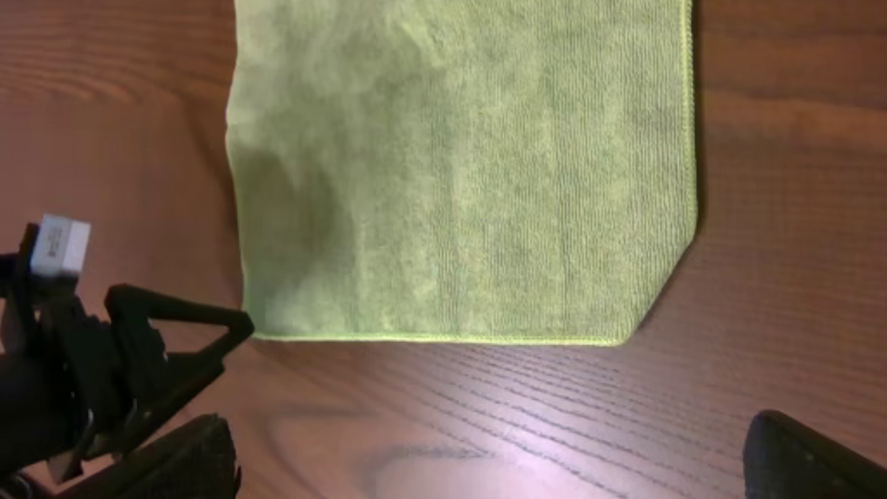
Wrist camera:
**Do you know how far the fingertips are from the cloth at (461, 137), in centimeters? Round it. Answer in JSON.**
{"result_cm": 24}

